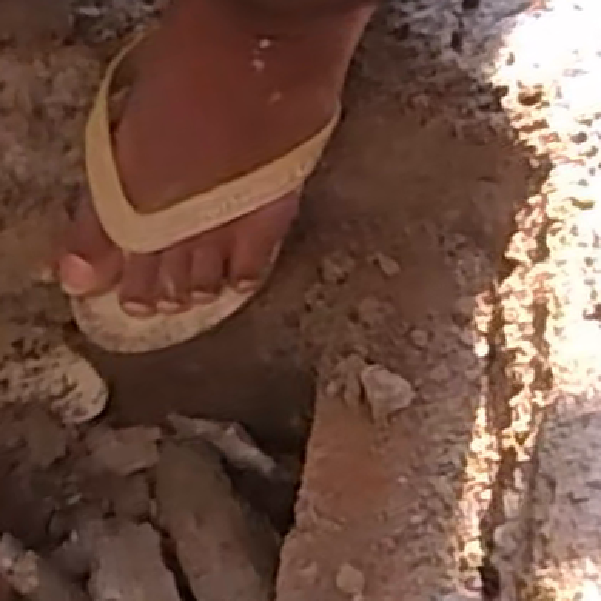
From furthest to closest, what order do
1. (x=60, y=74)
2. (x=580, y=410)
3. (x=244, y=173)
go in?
(x=60, y=74), (x=244, y=173), (x=580, y=410)

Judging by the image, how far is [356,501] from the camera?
1.640 ft

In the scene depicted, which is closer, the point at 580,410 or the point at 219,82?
the point at 580,410

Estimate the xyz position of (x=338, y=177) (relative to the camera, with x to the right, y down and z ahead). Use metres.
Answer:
(0.019, -0.062, 0.568)

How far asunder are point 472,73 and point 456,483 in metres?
0.205

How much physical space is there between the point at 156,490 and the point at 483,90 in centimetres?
29.1

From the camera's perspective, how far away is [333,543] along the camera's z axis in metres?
0.488

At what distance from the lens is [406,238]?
1.902 ft

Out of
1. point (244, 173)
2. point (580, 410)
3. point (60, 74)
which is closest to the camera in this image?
point (580, 410)

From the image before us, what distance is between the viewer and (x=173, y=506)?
624mm

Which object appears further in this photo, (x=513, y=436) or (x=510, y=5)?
(x=510, y=5)

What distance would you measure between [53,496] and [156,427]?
0.076 m

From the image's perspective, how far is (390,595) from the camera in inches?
18.57

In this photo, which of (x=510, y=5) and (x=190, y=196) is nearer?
(x=190, y=196)

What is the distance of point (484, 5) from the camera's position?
0.594 meters

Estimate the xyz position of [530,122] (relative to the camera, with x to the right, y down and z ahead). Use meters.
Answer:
(0.110, -0.085, 0.545)

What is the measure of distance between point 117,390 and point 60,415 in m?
0.055

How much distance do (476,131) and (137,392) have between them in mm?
248

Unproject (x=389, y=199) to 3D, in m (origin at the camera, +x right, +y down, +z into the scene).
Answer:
(0.045, -0.052, 0.579)

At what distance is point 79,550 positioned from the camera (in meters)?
0.629

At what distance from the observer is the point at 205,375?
62.9 centimetres

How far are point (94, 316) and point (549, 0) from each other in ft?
0.949

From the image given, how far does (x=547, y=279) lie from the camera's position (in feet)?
1.646
